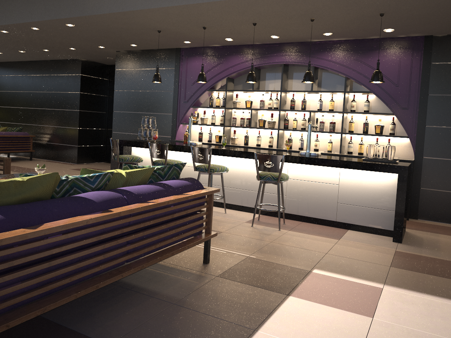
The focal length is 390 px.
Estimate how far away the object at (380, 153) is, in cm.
506.5
